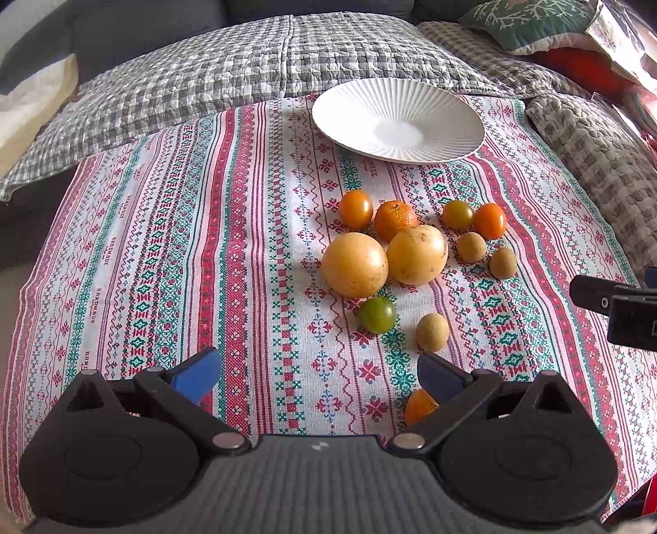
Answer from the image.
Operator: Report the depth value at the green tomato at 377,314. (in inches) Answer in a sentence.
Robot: Seen from the camera, the green tomato at 377,314 lies at a depth of 8.7 inches.
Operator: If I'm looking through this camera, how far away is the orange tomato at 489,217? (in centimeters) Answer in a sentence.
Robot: In this image, the depth of the orange tomato at 489,217 is roughly 25.3 centimeters.
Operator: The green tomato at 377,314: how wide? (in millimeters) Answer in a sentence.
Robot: The physical width of the green tomato at 377,314 comes out to 29 millimeters.
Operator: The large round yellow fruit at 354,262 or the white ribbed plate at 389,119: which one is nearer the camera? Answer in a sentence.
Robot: Comparing the large round yellow fruit at 354,262 with the white ribbed plate at 389,119, the nearer to the camera is the large round yellow fruit.
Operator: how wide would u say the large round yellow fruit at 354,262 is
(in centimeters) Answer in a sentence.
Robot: The physical width of the large round yellow fruit at 354,262 comes out to 5.0 centimeters.
